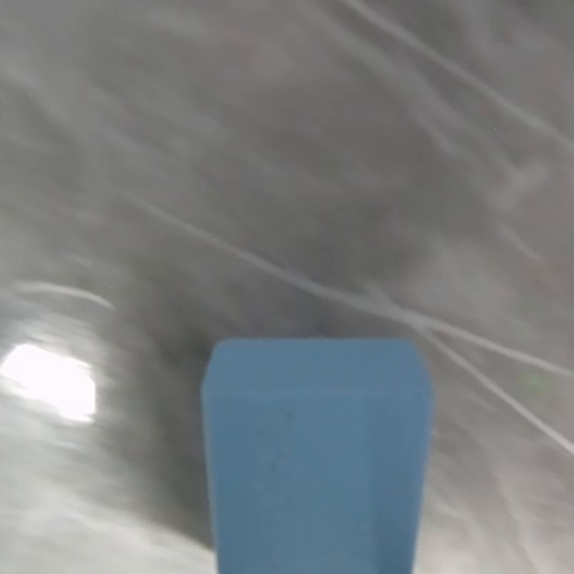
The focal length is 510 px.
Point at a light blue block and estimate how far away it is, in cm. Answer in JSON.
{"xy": [347, 555], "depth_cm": 7.3}
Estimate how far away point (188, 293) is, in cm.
8.5
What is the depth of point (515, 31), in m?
0.079
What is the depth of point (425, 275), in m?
0.091
